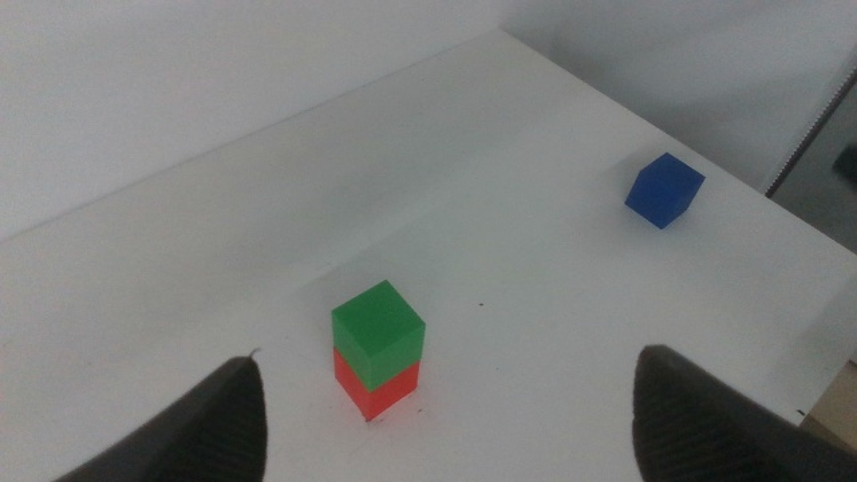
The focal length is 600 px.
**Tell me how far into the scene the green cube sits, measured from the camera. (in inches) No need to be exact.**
about 17 inches

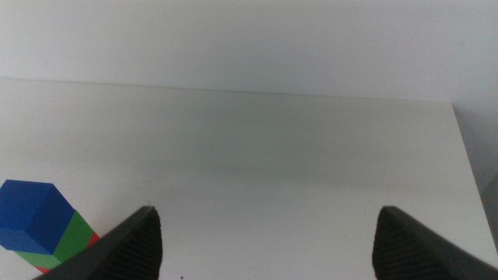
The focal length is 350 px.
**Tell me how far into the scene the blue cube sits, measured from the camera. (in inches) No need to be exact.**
about 13 inches

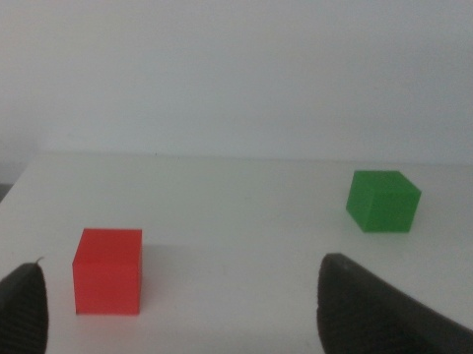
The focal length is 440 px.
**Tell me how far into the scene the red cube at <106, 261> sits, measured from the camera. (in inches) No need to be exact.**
about 13 inches

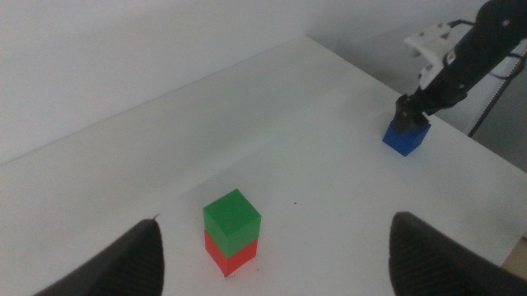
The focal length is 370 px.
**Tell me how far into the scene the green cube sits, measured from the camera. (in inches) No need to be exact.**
about 17 inches

